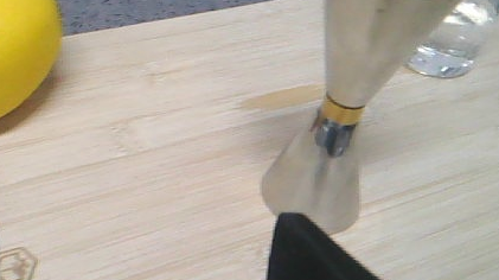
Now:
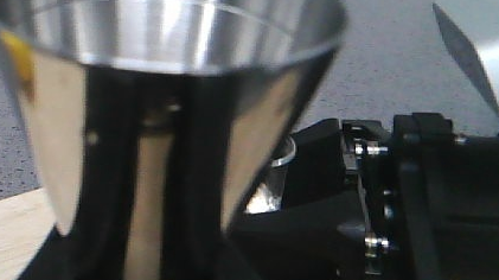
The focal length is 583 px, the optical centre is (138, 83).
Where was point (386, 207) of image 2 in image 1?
out of view
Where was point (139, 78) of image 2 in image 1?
moved
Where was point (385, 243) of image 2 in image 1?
out of view
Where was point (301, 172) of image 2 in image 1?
out of view
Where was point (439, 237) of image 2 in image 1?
out of view
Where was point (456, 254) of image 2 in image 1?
out of view
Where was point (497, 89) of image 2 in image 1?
out of view
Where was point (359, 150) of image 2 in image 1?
out of view
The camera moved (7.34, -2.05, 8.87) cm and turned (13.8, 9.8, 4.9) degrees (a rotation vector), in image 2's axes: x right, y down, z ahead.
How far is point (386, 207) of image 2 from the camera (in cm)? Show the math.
Match in image 1: out of view, so can't triangulate
Estimated depth ≈ 20.9 cm
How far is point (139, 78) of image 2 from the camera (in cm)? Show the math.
Match in image 1: it moved, so can't triangulate
Estimated depth ≈ 5.5 cm
